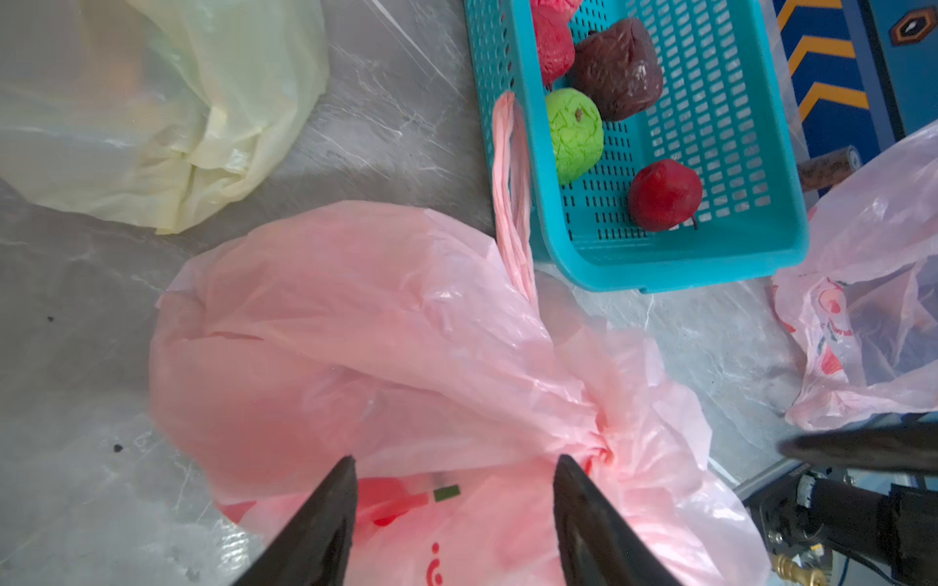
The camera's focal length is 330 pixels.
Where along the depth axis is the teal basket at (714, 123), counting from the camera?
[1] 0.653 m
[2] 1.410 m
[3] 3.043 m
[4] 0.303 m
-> [4] 0.303 m
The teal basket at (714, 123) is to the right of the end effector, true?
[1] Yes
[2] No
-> [1] Yes
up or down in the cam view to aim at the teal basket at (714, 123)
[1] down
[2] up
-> [2] up
